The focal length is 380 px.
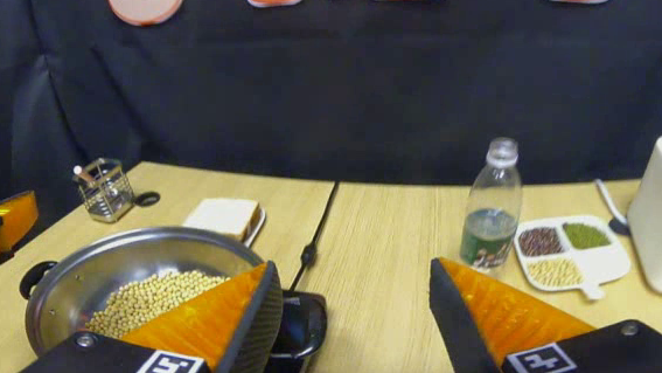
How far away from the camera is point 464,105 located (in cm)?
65.6

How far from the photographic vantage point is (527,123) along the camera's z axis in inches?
25.36

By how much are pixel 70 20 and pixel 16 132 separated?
394 millimetres

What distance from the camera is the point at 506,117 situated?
2.128 feet

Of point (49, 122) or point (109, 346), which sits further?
point (49, 122)

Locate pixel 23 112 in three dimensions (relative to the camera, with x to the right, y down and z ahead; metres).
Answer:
(-0.840, -0.184, 0.781)

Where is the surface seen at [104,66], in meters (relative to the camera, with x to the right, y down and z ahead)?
(-0.568, -0.317, 0.794)

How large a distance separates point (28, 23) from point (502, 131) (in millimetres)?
1146

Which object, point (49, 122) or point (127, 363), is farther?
point (49, 122)

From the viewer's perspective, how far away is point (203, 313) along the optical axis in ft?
0.35

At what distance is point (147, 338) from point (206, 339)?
17 mm

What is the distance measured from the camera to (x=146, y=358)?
0.238 ft

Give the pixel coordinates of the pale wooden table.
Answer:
[394,364]

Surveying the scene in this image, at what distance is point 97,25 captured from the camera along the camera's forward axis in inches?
28.55

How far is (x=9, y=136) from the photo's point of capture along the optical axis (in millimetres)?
786

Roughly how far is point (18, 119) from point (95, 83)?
0.28m

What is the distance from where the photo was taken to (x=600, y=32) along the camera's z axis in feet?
1.69
